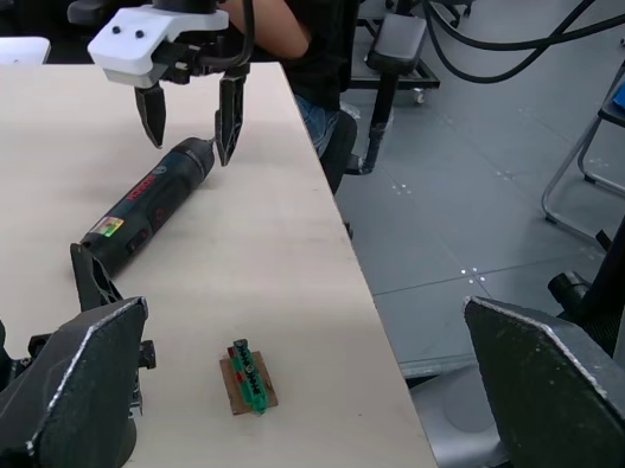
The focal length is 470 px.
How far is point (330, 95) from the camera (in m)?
0.948
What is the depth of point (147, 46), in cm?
29.1
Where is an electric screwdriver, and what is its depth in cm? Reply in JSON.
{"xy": [129, 225], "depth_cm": 35.0}
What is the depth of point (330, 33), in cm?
87.9
